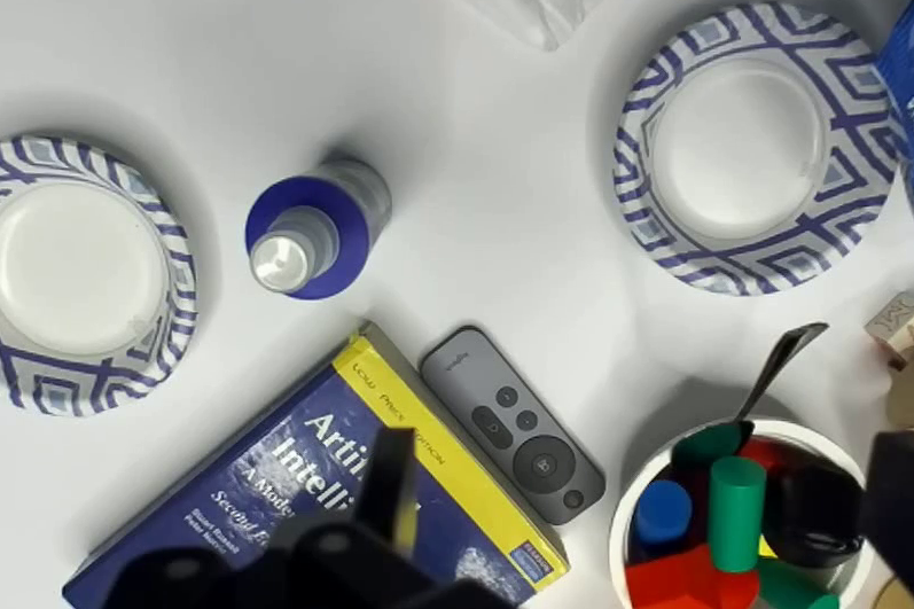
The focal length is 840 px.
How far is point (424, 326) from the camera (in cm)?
49.8
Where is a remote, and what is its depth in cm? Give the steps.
Position in the image: (467, 371)
Opposite edges: (442, 343), (584, 509)
Size in the image = sqrt((584 - 442)^2 + (509 - 343)^2) = 218 px
Actual size ≈ 13.9 cm
Distance = focal length * actual size / size in the image = 840 * 13.9 / 218 = 53.6 cm
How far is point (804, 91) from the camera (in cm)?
46.2
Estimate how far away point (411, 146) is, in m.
0.468
